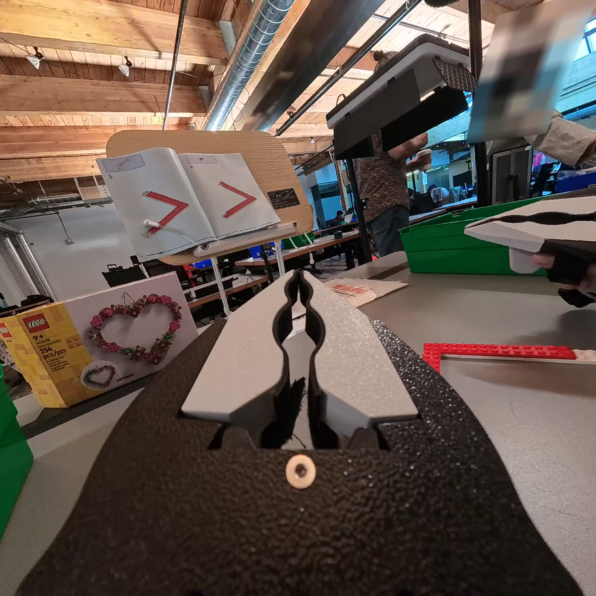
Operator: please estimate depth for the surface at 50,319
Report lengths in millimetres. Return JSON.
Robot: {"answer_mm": 326}
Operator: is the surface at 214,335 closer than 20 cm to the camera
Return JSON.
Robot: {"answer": true}
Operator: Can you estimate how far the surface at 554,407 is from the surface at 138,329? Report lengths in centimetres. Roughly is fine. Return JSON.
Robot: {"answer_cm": 46}
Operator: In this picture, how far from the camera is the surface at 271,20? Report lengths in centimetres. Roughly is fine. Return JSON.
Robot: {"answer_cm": 212}
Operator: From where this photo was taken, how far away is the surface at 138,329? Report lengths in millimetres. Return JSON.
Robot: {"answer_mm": 371}
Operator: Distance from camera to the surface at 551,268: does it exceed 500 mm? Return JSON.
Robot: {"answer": false}
